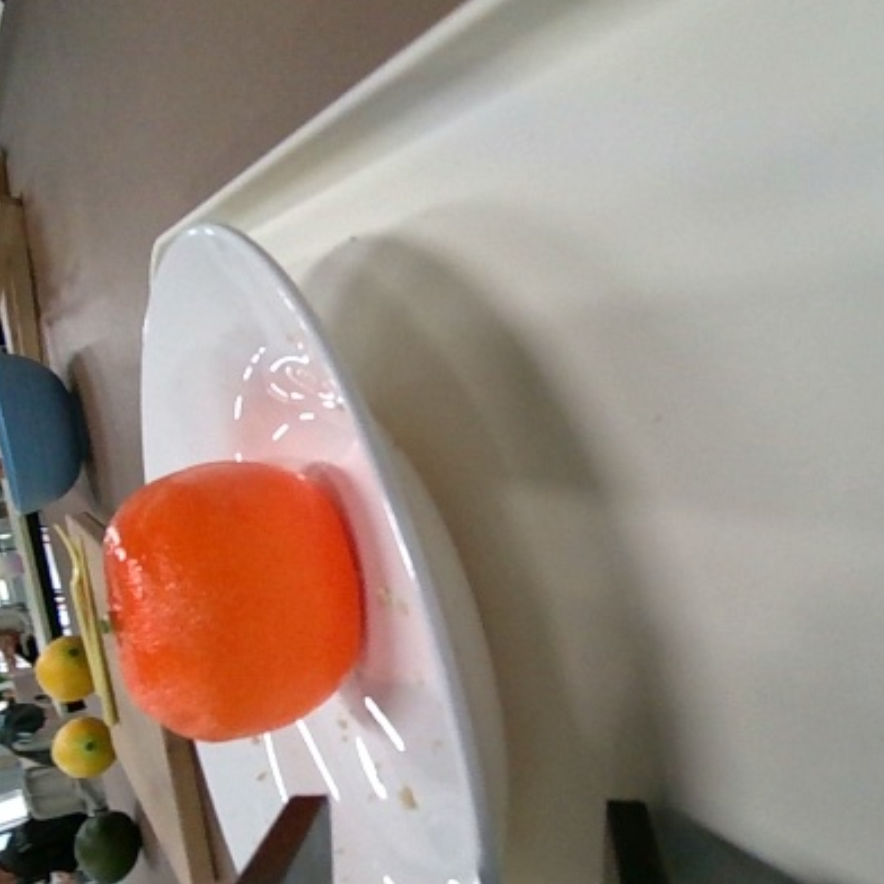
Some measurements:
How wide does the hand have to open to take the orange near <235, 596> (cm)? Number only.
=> 5.7
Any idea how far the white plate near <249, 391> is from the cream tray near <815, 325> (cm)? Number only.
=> 17.1
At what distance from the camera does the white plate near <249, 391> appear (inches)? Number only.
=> 9.2
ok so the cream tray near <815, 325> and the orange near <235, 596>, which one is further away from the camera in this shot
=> orange
